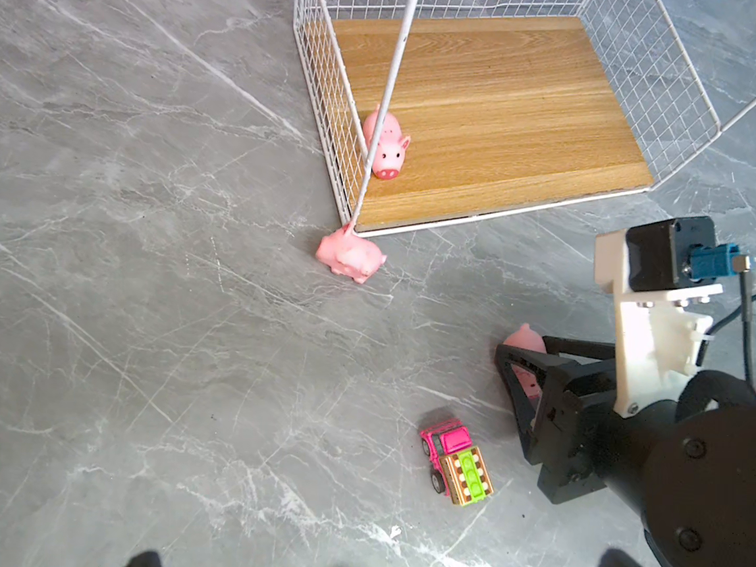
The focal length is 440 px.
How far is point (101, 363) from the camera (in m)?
0.281
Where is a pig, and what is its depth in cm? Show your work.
Location: (348, 253)
Edge pixels: (326, 236), (373, 274)
Size in the image = √((373 − 326)² + (274 − 236)²) = 60 px
Actual size ≈ 4.1 cm
Depth = focal length × actual size / size in the image = 440 × 4.1 / 60 = 30.1 cm
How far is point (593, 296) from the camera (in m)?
0.377
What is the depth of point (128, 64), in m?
0.348
